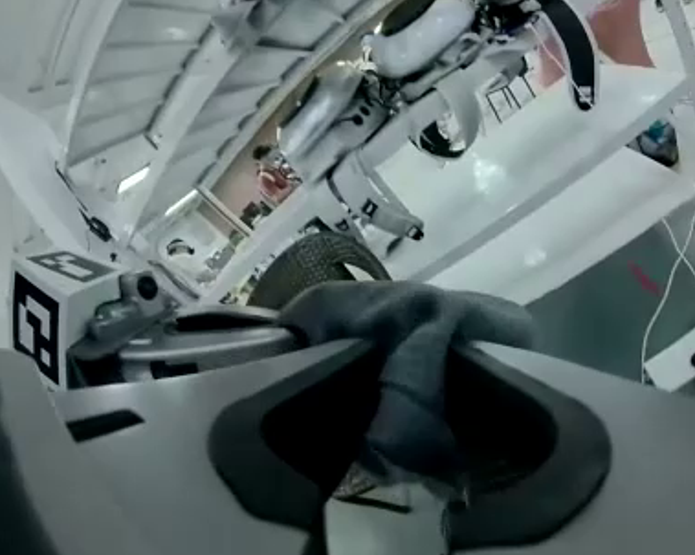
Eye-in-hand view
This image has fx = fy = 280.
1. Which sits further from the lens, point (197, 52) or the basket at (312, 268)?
Point (197, 52)
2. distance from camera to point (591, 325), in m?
Around 0.622 m
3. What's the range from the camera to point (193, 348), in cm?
Around 14.8 cm
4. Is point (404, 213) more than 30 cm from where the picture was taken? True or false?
True
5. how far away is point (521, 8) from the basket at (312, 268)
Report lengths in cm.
Around 85.5 cm
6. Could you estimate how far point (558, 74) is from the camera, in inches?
Around 30.8 in
